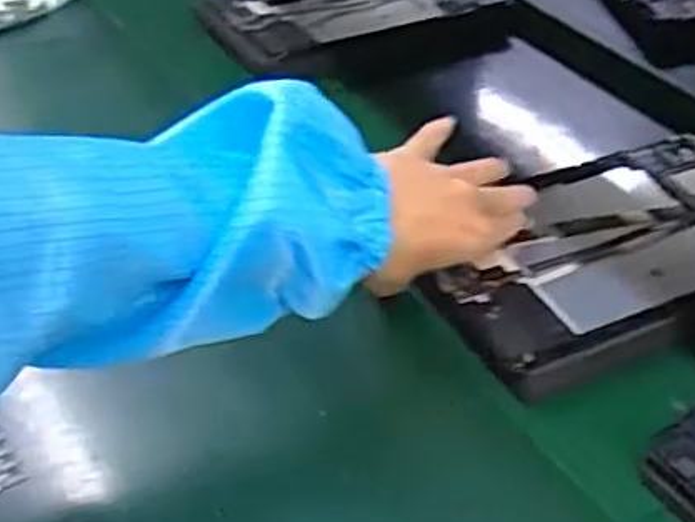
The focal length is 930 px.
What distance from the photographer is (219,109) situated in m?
0.425

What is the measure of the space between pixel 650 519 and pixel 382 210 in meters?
0.193

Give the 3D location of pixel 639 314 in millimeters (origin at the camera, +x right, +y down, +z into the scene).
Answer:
(160, 29, 491)

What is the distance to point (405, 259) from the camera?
46.8 centimetres

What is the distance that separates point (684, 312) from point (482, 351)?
117 millimetres

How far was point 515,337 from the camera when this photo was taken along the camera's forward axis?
1.571 ft

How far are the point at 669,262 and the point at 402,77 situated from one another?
342 millimetres

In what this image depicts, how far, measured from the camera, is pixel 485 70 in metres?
0.799

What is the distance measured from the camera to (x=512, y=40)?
0.806m

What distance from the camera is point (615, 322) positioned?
48.5 centimetres

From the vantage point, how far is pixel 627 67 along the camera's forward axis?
769 millimetres

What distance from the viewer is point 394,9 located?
82.3cm

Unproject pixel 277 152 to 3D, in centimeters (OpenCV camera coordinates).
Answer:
(-2.7, -4.4, 39.7)

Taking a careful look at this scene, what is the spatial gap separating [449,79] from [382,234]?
386 millimetres

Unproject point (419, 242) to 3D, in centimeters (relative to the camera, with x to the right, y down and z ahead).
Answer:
(3.7, -0.9, 46.7)

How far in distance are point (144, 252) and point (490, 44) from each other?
50.1cm

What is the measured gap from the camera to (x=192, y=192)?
389 mm

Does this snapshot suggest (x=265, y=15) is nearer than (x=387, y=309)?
No

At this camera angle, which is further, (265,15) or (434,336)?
(265,15)

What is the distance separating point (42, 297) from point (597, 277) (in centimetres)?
29.9
